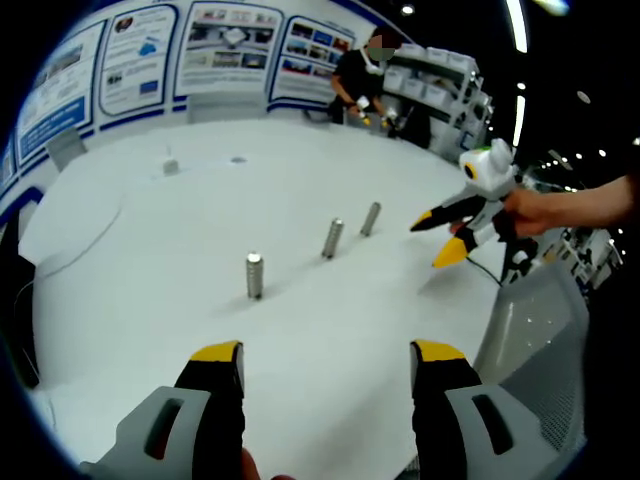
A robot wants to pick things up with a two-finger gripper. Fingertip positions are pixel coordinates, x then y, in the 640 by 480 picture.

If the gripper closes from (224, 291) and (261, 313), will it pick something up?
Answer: No

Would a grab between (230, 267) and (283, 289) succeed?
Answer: Yes

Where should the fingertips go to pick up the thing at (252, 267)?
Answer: [[236, 280], [274, 279]]

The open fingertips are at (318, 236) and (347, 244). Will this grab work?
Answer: Yes

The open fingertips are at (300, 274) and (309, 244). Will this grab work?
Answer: No

